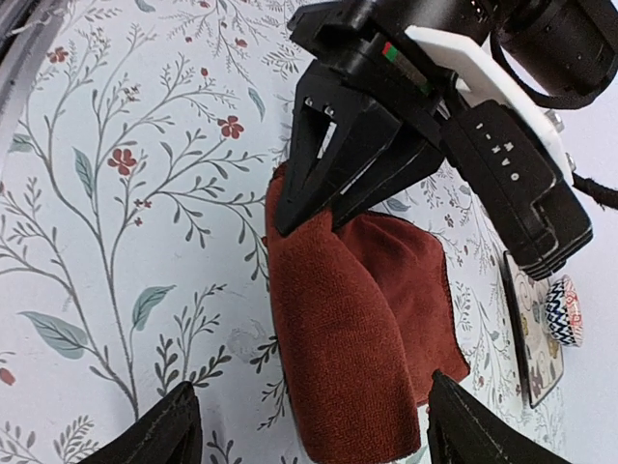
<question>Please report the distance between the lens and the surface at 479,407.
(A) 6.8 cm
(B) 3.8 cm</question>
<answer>A</answer>
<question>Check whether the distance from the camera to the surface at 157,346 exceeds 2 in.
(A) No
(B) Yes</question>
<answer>B</answer>
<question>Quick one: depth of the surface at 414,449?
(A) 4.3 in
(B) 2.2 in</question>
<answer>A</answer>
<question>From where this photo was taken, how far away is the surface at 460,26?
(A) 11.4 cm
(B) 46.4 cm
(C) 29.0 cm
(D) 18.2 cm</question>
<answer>A</answer>
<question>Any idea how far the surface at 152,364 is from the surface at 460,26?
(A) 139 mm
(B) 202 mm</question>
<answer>B</answer>
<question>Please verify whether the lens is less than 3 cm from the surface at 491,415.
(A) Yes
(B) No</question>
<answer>B</answer>
